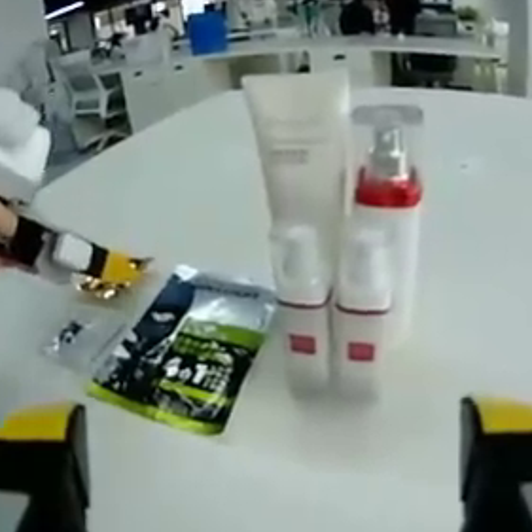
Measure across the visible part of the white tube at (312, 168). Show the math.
Actual size ≈ 4.9 cm
Edges: (263, 171), (346, 167)
Size in the image = √((346 − 263)² + (171 − 167)²) = 83 px
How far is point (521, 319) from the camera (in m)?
0.267
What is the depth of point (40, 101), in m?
3.461
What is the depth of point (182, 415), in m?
0.235
